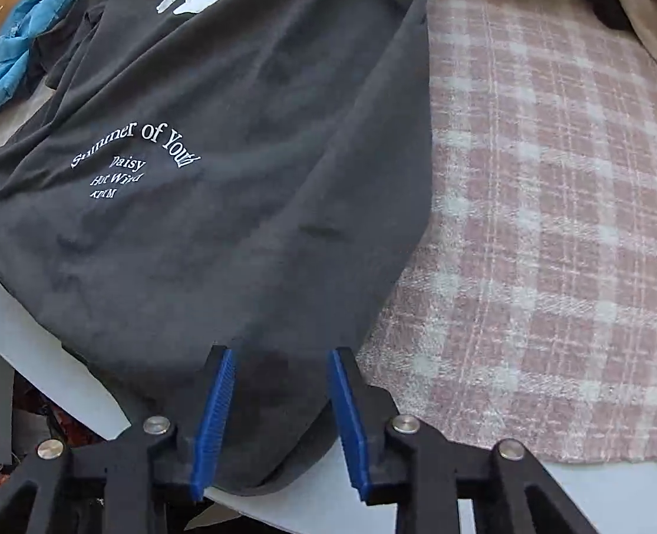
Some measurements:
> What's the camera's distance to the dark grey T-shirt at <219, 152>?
187 mm
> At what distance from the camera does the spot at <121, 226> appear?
188 mm
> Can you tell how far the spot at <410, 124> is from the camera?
162 mm
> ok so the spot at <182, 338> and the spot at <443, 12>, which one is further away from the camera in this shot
the spot at <443, 12>
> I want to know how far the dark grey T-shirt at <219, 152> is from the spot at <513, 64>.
181 mm
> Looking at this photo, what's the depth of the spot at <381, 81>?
159 mm
